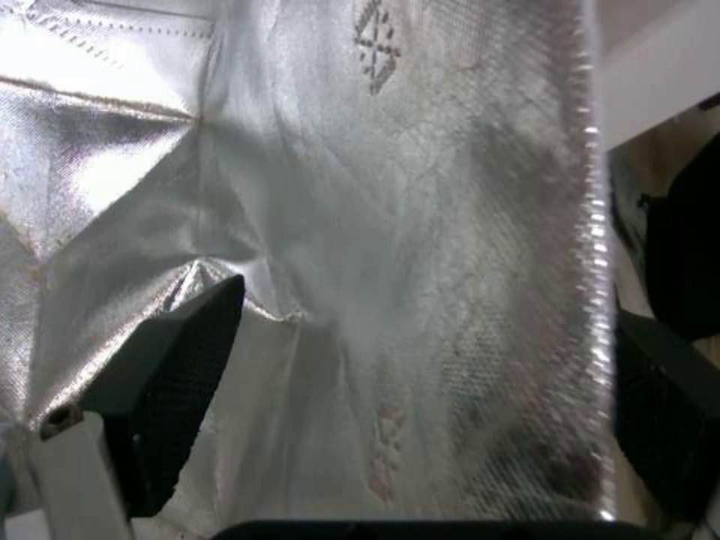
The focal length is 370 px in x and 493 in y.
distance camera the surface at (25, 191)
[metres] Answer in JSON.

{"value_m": 0.232}

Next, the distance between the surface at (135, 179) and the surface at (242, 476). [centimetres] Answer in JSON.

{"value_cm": 18.0}

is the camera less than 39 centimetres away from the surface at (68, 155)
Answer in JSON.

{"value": true}

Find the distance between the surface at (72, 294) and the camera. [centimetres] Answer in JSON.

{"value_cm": 23.3}

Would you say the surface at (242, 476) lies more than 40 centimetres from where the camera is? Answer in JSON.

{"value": false}

